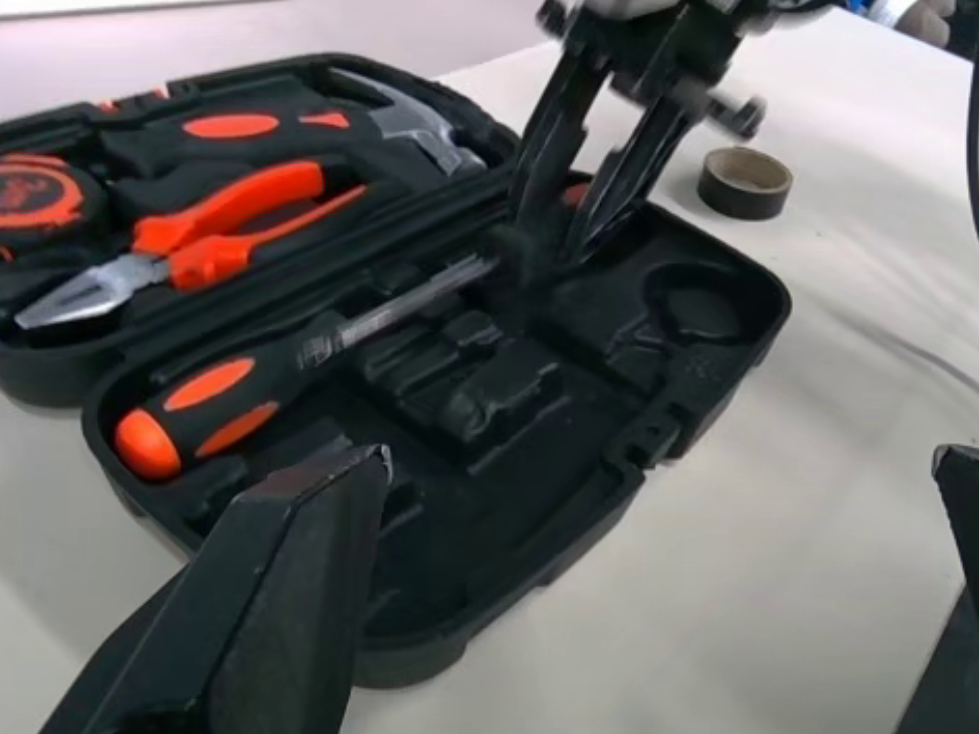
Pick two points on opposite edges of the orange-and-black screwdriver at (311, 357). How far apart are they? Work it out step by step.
Real span ≈ 15.7 cm
Edges: (123, 457), (521, 246)
Span in the image = √((521 - 123)² + (457 - 246)²) = 450 px
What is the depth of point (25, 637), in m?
0.20
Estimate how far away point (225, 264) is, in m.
0.28
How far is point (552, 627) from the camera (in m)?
0.23
